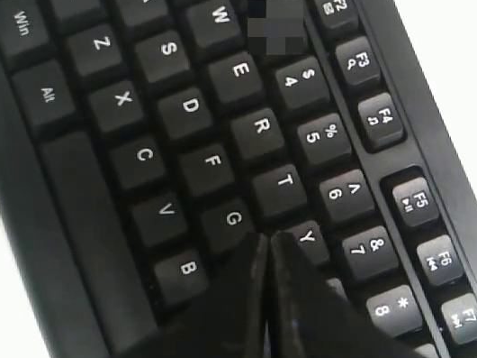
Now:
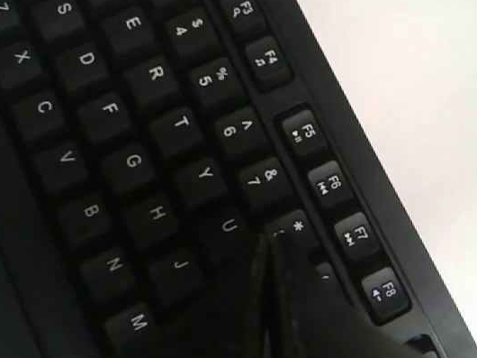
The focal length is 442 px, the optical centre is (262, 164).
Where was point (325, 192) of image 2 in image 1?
[434, 268]
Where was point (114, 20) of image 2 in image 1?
[220, 64]
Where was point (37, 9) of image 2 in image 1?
[139, 46]
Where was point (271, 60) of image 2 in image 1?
[385, 120]
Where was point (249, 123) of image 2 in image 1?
[357, 186]
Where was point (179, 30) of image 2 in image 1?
[288, 79]
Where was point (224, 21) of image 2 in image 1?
[336, 72]
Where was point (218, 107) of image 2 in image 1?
[323, 166]
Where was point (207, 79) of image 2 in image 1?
[314, 135]
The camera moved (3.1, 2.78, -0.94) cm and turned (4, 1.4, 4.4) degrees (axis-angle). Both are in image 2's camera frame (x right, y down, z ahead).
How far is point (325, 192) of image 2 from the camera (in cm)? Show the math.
Same point in image 1: (434, 268)
Lens distortion: small
With the camera's turn undone = (434, 268) rotated by (-4, -1.4, -4.4) degrees = (433, 287)
Shift in x = 433 - 325 = 108 px
Pixels from centre = 433 - 262 = 171 px
Depth = (focal length * move right - pixels from centre * move ahead) / shift = (442 * 3.1 - 171 * (-0.94)) / 108 = (1370.2 - (-160.74)) / 108 = 1530.94 / 108 = 14.2 cm
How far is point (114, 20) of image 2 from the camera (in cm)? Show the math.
Same point in image 1: (220, 64)
Lens distortion: small
With the camera's turn undone = (220, 64) rotated by (-4, -1.4, -4.4) degrees = (203, 100)
Shift in x = 203 - 114 = 89 px
Pixels from centre = 203 - 262 = -59 px
Depth = (focal length * move right - pixels from centre * move ahead) / shift = (442 * 3.1 - (-59) * (-0.94)) / 89 = (1370.2 - 55.46) / 89 = 1314.74 / 89 = 14.8 cm
